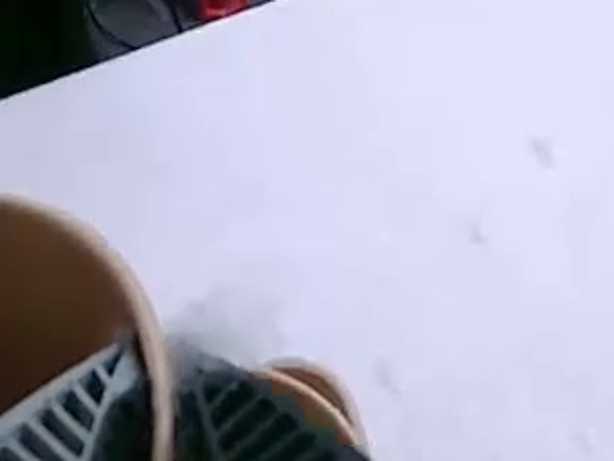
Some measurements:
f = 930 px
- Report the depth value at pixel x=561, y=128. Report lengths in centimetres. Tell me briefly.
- Looking through the camera, pixel x=561, y=128 is about 44.4 cm away.
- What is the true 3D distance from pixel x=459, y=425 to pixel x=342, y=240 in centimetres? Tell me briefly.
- The actual distance between pixel x=459, y=425 and pixel x=342, y=240 is close to 8.6 cm.
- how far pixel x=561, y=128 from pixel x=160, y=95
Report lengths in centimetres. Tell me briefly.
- Pixel x=561, y=128 and pixel x=160, y=95 sit about 18.4 cm from each other.
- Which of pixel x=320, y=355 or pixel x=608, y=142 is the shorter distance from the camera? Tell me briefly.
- For pixel x=320, y=355 versus pixel x=608, y=142, closer to the camera is pixel x=320, y=355.
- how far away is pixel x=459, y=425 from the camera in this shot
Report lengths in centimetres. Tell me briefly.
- From the viewpoint of this photo, pixel x=459, y=425 is 37.7 cm away.
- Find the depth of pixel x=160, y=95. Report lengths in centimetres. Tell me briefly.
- The z-distance from the camera to pixel x=160, y=95 is 41.9 cm.
